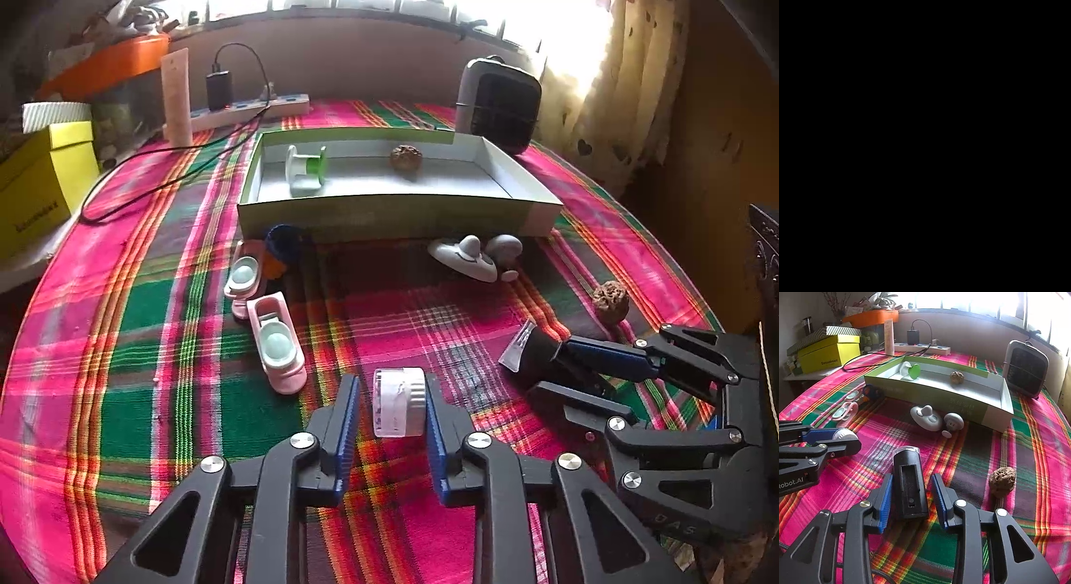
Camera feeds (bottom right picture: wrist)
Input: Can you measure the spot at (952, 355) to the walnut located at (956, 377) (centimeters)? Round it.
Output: 30 cm.
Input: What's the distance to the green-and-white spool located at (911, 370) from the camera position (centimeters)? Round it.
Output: 26 cm.
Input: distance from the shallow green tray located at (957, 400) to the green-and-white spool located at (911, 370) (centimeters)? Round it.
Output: 14 cm.
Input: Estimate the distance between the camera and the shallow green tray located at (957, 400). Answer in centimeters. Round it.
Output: 18 cm.
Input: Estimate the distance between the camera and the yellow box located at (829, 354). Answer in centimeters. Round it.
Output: 35 cm.
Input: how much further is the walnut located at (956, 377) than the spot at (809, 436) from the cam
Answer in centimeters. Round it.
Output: 14 cm.
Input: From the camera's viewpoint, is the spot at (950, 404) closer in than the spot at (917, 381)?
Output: Yes.
